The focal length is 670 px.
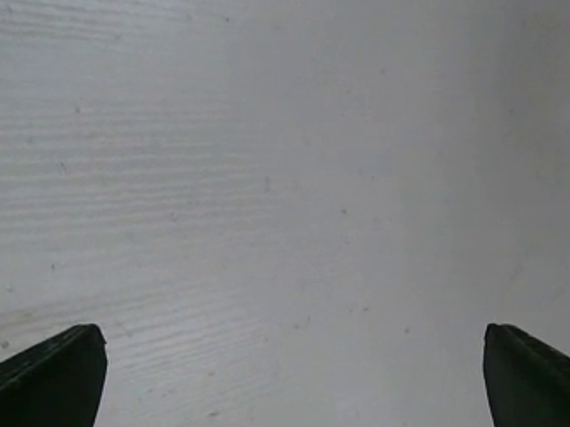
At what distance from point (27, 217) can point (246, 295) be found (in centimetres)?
9.4

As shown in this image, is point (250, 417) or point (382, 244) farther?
point (382, 244)

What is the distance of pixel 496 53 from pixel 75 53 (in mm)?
214

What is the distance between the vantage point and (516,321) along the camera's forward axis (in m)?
0.400

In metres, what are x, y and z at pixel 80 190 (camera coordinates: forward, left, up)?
(0.225, 0.068, 0.007)

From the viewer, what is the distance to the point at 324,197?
289 millimetres

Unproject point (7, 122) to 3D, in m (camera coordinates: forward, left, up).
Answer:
(0.209, 0.085, 0.027)

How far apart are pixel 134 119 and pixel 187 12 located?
0.041m

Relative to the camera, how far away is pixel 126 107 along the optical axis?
230mm

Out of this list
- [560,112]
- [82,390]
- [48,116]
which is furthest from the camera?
[560,112]

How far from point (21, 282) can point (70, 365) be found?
0.100 metres

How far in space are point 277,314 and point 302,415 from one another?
0.188 feet

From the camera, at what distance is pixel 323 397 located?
0.312 meters

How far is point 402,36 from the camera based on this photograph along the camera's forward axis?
0.979ft

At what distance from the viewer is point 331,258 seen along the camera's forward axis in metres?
0.299

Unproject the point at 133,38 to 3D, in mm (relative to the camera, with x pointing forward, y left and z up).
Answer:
(227, 50, 58)

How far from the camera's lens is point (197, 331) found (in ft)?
0.864

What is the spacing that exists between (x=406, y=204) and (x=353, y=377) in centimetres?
8.9

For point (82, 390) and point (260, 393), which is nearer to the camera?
point (82, 390)

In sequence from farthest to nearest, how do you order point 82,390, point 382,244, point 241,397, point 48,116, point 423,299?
1. point 423,299
2. point 382,244
3. point 241,397
4. point 48,116
5. point 82,390

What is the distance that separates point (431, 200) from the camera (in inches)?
13.03

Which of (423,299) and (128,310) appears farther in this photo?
(423,299)

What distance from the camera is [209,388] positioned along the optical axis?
272mm
